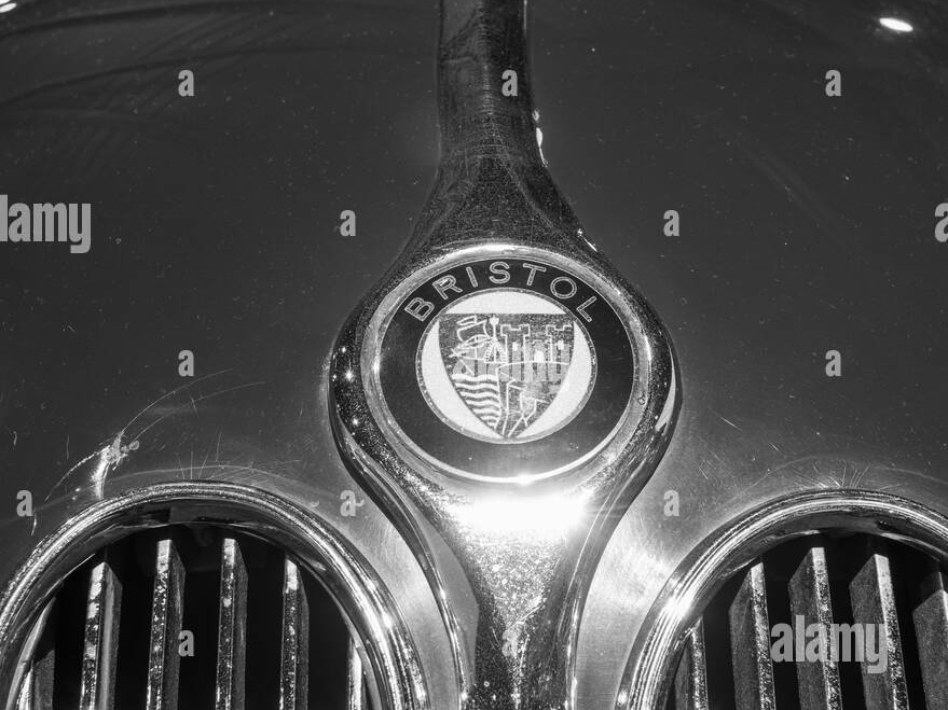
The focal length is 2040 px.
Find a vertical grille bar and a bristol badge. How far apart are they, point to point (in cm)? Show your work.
Vertical grille bar: at (230, 693), depth ~ 50.0 cm
Bristol badge: at (505, 364), depth ~ 50.5 cm
Difference in the image plane ~ 10.5 cm
Depth difference = 50.5 - 50.0 = 0.5 cm
Straight-line distance = sqrt(difference in the image plane**2 + depth difference**2) = sqrt(10.5**2 + 0.5**2) = 10.5 cm
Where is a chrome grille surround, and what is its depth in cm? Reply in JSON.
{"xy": [161, 513], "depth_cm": 50.9}
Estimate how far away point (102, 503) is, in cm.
50.7
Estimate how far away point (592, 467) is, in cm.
50.4
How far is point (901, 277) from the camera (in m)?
0.54
